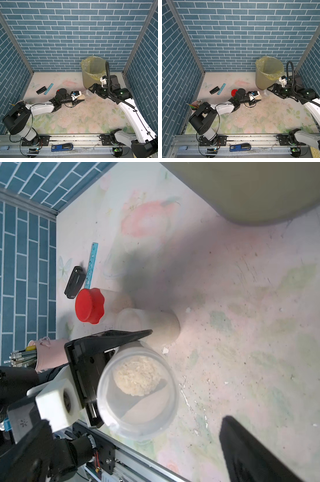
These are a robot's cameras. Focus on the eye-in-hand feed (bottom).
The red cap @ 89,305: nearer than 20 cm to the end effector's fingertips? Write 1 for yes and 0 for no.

0

